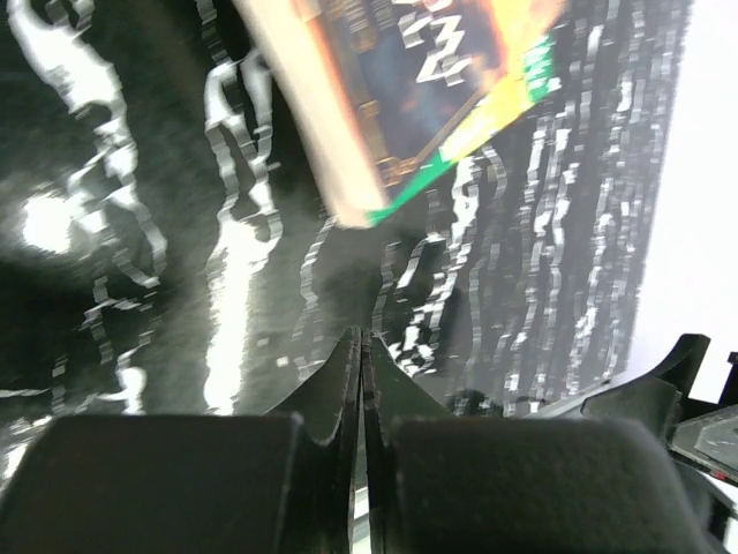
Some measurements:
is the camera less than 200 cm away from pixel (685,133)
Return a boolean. True
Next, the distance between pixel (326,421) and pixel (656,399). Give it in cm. Straight line: 35.7 cm.
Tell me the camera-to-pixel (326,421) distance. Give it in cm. I'd estimate 7.5 cm.
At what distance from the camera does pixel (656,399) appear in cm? I'd say 34.2 cm.
